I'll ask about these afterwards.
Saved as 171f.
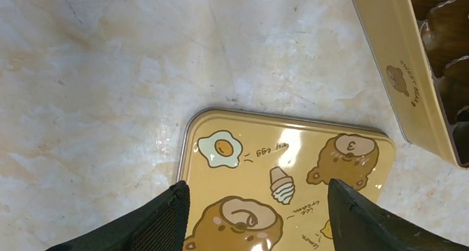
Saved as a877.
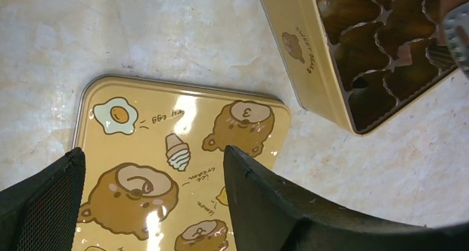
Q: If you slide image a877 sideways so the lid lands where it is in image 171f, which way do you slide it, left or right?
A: Right.
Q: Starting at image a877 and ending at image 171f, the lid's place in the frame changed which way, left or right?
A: Right.
